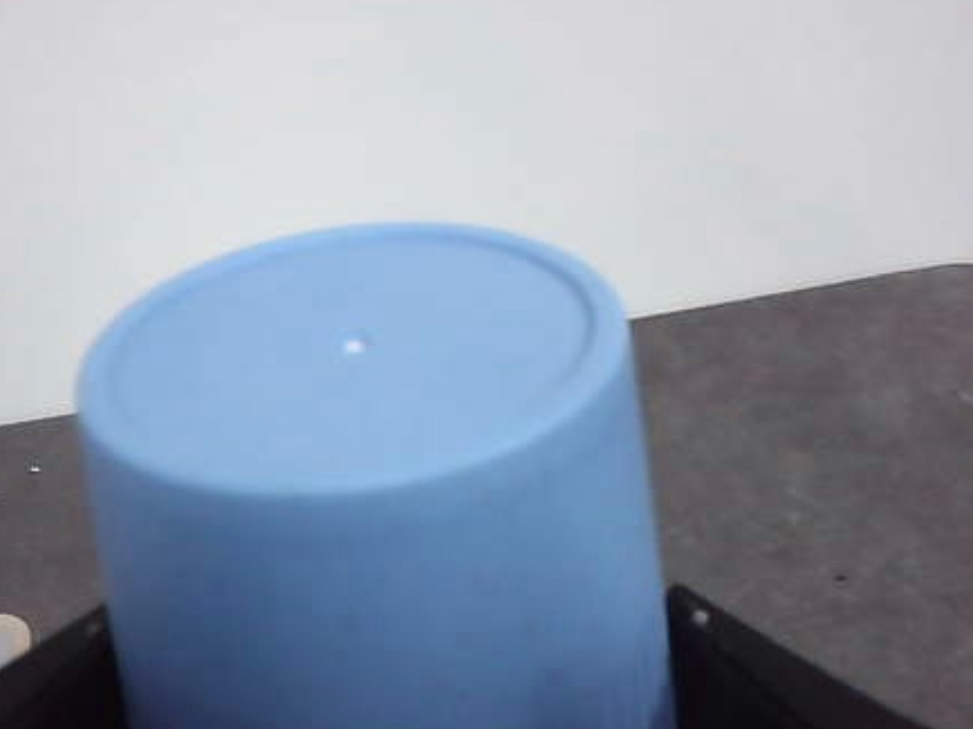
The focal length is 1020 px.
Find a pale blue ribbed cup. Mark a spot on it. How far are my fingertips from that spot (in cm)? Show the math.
Where the fingertips would meet: pixel (399, 624), depth ~ 13.3 cm
Pale blue ribbed cup: pixel (366, 456), depth ~ 9.0 cm
Ahead = object depth - fingertip depth = 9.0 - 13.3 = -4.3 cm
Right of the fingertips ~ -0.3 cm
Down from the fingertips ~ -2.4 cm
Straight-line distance = sqrt(ahead**2 + right**2 + down**2) = sqrt((-4.3)**2 + (-0.3)**2 + (-2.4)**2) = 4.9 cm
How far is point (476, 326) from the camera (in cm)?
10.4
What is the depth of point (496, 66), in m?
0.611
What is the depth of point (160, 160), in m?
0.585
